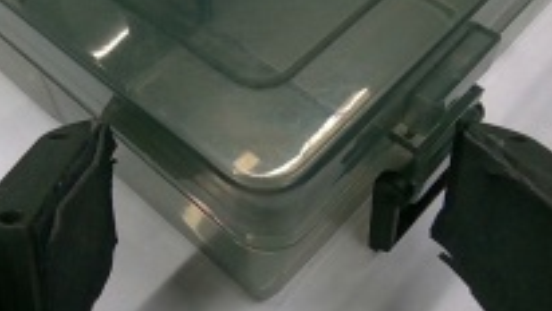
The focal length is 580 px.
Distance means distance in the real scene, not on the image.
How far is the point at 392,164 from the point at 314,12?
27mm

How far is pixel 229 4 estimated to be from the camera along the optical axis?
9.4 cm

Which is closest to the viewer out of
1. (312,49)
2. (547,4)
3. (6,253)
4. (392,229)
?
(6,253)

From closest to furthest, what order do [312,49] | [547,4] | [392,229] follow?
1. [312,49]
2. [392,229]
3. [547,4]

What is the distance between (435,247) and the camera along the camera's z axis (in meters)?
0.125

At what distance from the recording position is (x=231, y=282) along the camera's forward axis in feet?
0.393

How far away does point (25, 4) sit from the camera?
9.4 cm

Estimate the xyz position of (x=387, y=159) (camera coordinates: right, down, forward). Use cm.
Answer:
(1.7, 0.1, 9.3)

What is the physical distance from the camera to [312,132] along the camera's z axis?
8.0 centimetres

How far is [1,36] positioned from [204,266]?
61 mm

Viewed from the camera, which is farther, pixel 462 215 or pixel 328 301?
pixel 328 301

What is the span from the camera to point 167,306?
116mm

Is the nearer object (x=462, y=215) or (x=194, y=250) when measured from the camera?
(x=462, y=215)

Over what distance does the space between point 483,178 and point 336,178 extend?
0.023 metres

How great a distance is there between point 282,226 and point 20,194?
1.36 inches

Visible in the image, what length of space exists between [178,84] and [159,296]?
0.172 ft

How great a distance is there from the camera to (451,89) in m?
0.091

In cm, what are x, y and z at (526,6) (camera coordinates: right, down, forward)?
(5.0, -3.0, 12.0)

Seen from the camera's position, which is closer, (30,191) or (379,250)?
(30,191)

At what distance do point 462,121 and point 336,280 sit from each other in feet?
0.144

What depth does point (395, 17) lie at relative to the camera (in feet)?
0.302

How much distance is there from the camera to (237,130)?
0.080 m

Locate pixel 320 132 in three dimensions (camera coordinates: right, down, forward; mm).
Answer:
(6, -3, 80)
